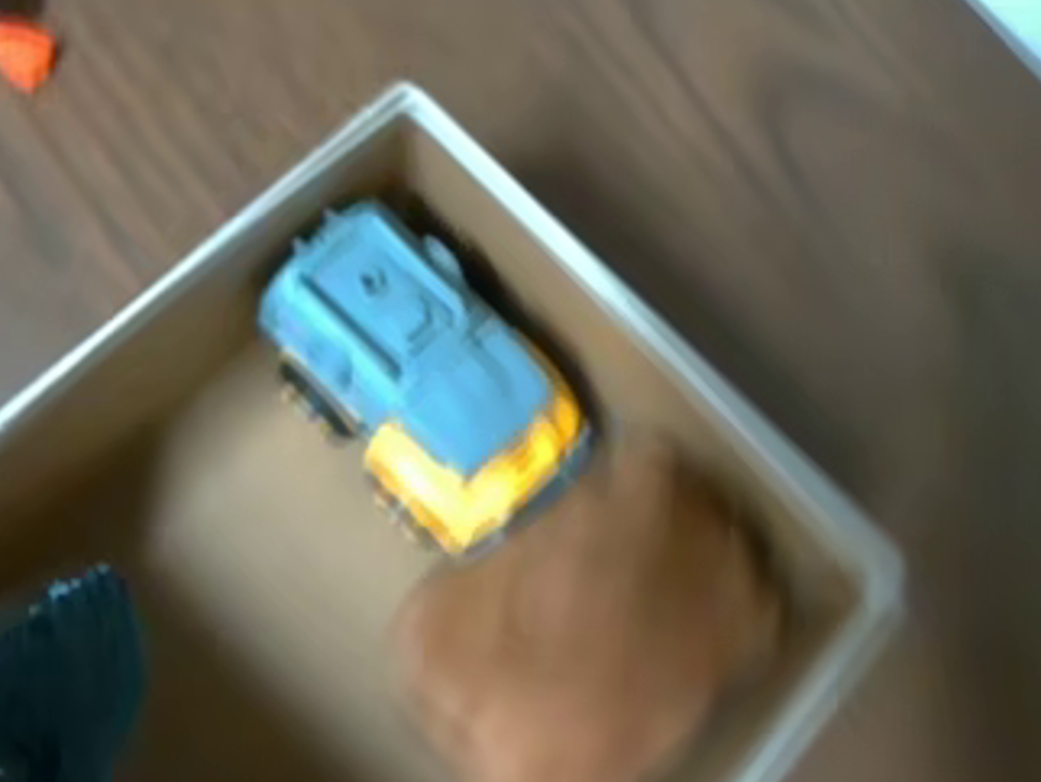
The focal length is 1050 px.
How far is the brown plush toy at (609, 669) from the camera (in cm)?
27.0
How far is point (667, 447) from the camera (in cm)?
32.2
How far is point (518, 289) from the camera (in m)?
0.326
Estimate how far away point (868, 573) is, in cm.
37.4
